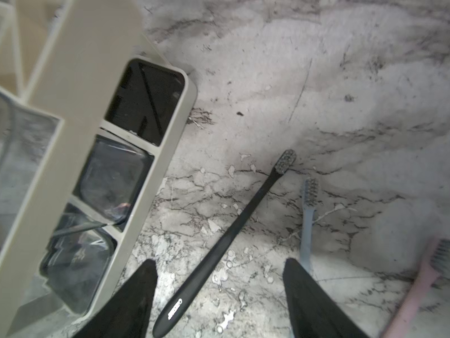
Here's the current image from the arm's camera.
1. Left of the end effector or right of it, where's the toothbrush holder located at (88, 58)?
left
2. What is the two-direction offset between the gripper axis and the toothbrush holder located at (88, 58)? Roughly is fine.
7 centimetres to the left, 9 centimetres up
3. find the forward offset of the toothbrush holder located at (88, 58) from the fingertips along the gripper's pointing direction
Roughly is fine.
approx. 4 centimetres
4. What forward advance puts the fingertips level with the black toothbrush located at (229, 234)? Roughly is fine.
approx. 6 centimetres
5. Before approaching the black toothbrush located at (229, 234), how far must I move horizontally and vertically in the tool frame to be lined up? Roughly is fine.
1 centimetre to the right, 3 centimetres down
